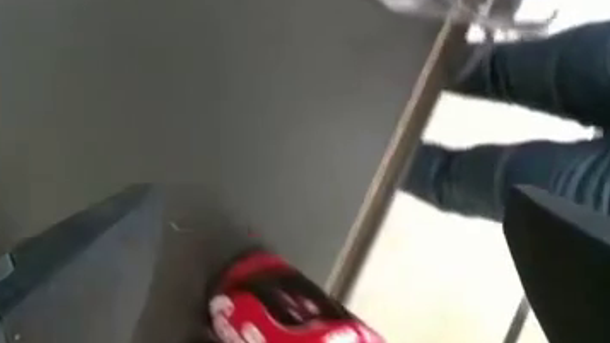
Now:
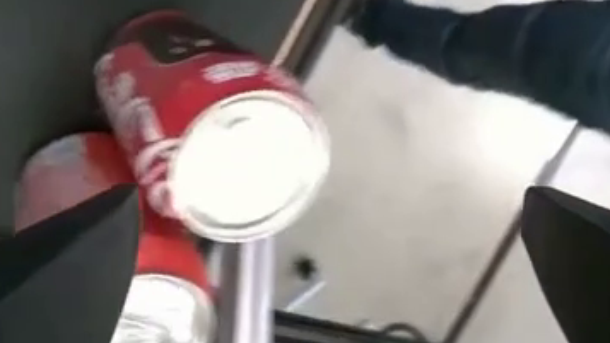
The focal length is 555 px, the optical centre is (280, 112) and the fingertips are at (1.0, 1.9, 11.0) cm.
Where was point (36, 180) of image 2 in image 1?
out of view
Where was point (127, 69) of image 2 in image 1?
[252, 321]
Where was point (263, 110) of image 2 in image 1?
out of view
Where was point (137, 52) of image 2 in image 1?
[257, 307]
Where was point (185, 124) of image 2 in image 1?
out of view
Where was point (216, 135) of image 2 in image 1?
out of view
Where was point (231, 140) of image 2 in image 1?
out of view
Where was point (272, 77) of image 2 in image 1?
[369, 339]
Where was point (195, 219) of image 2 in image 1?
out of view
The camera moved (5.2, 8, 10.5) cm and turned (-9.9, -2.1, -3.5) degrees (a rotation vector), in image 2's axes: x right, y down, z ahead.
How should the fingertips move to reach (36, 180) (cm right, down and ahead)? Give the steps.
In image 1: out of view, so can't triangulate
Depth: about 24.0 cm
Right of the camera = (x - centre x) * depth / focal length = (36 - 280) * 24.0 / 555 = -10.6 cm
Down from the camera = (y - centre y) * depth / focal length = (180 - 112) * 24.0 / 555 = 2.9 cm
From the fingertips = (right, down, depth) - fingertips = (-10.6, 2.9, 24.0) - (1.0, 1.9, 11.0) = (-11.6, 1.0, 13.0) cm
Between the fingers? no
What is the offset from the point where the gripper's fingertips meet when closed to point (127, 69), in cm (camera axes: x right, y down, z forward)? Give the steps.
In image 1: (252, 321)
Lens distortion: small
With the camera's turn undone = (252, 321) rotated by (9.9, 2.1, 3.5) degrees = (264, 216)
Parallax in y = 216 - 69 = 147 px
Pixels from centre = 216 - 112 = 104 px
Depth = (focal length * move down - pixels from centre * move ahead) / parallax = (555 * 8 - 104 * 10.5) / 147 = (4440 - 1092) / 147 = 3348 / 147 = 22.8 cm
Right of the camera = (x - centre x) * depth / focal length = (127 - 280) * 22.8 / 555 = -6.3 cm
Down from the camera = (y - centre y) * depth / focal length = (69 - 112) * 22.8 / 555 = -1.8 cm
From the fingertips = (right, down, depth) - fingertips = (-6.3, -1.8, 22.8) - (1.0, 1.9, 11.0) = (-7.3, -3.7, 11.8) cm
Between the fingers? no
